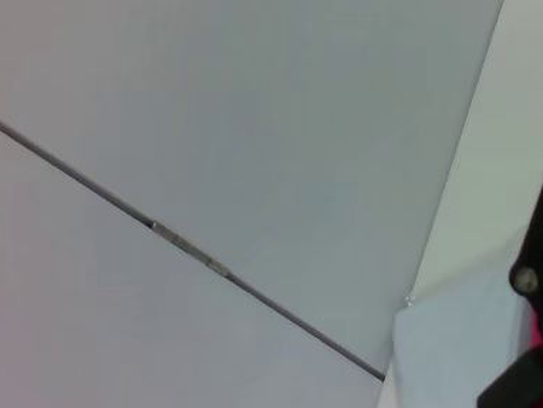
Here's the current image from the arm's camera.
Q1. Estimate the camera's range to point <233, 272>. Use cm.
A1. 40.9 cm, roughly.

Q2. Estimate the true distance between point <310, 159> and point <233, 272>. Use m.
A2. It comes to 0.074 m.

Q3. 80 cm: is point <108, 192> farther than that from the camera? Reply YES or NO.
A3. NO

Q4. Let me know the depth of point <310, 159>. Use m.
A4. 0.442 m, roughly.

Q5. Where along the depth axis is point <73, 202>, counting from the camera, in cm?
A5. It's roughly 35.9 cm from the lens.

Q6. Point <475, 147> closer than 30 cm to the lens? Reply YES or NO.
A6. NO

